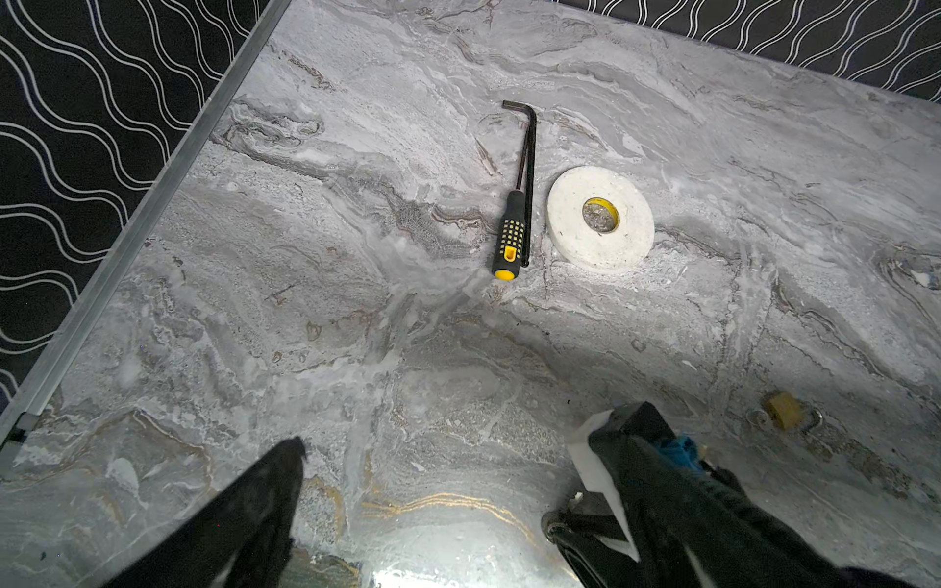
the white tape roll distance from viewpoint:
34 centimeters
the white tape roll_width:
12 centimeters
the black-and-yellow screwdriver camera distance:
30 centimeters
